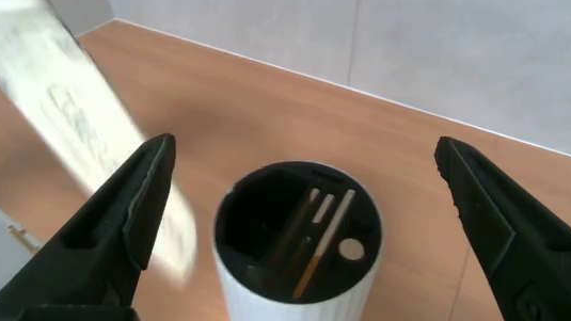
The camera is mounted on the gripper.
What is the Euclidean distance between the holder at <297, 256> and pixel <445, 37>? Give it in mm.
=> 522 mm
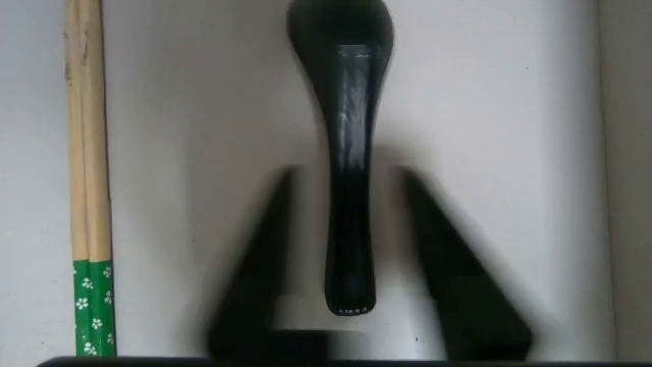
What is the Euclidean distance between pixel <164, 165> and the chopsticks at <87, 152>? Give it in mm.
=> 31 mm
